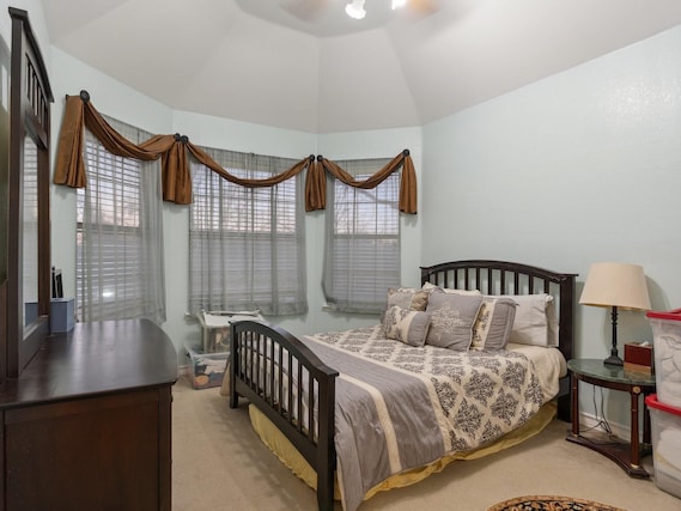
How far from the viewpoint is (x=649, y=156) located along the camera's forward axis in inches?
103

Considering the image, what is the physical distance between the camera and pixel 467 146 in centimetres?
381

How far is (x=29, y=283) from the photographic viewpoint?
5.07 ft

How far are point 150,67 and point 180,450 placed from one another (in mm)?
3054

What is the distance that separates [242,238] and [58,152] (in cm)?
186

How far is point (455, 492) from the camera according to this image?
2.06 meters

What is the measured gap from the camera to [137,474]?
1.17 metres

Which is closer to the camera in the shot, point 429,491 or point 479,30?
point 429,491

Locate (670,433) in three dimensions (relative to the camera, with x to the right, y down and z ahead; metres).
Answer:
(1.71, 0.93, 2.08)

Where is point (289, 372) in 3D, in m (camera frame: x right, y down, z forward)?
(-0.29, 0.65, 2.16)

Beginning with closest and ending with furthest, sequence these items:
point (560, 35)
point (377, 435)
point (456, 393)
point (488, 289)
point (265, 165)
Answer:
point (377, 435), point (456, 393), point (560, 35), point (488, 289), point (265, 165)

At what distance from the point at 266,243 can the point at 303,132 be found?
1.38 meters

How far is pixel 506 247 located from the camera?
348 cm

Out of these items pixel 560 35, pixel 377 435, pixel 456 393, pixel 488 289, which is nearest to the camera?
pixel 377 435

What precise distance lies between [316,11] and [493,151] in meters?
1.96

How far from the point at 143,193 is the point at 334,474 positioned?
2921 millimetres

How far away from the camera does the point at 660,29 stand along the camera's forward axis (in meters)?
2.54

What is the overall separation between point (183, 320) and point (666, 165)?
4069mm

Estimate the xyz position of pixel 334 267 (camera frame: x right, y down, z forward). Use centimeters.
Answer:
(-7, 14, 454)

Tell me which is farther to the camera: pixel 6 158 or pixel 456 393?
pixel 456 393

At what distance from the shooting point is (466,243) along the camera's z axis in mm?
3824

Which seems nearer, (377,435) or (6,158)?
(6,158)

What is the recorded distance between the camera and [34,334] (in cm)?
150
